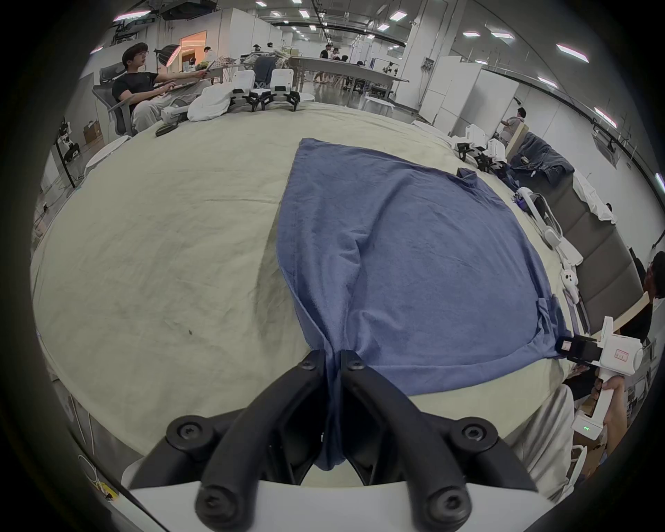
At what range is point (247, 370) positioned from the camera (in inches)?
5.45

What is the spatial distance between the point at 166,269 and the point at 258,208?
0.463 ft

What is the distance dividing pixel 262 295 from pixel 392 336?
0.434 feet

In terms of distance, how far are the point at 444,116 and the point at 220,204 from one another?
4.51 m

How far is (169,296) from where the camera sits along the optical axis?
0.15m

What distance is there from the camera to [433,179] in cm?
40.8

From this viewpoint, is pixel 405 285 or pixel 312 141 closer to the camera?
pixel 405 285

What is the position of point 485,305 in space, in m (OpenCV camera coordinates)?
(0.219, 0.056, 0.223)

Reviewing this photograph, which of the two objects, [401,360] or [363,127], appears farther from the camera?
[363,127]

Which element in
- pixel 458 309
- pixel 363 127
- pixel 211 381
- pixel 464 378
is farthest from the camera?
pixel 363 127

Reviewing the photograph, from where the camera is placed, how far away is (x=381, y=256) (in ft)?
0.77

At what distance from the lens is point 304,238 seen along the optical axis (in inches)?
8.50

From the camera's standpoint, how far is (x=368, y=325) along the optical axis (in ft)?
0.59

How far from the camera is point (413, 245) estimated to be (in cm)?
25.8

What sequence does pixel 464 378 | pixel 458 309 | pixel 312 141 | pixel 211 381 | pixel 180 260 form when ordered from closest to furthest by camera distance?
pixel 211 381 < pixel 464 378 < pixel 180 260 < pixel 458 309 < pixel 312 141

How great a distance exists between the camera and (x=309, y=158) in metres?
0.34

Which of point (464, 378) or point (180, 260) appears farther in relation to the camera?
point (180, 260)

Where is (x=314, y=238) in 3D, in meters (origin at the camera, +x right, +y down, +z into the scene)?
(-0.021, -0.031, 0.220)

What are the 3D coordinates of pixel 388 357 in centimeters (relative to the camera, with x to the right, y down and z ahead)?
(5.1, 8.3, 16.2)

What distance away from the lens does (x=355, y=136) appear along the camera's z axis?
18.93 inches

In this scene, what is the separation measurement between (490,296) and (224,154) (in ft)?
1.80

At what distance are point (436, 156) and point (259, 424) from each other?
77.3 cm

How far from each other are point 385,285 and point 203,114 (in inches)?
31.65
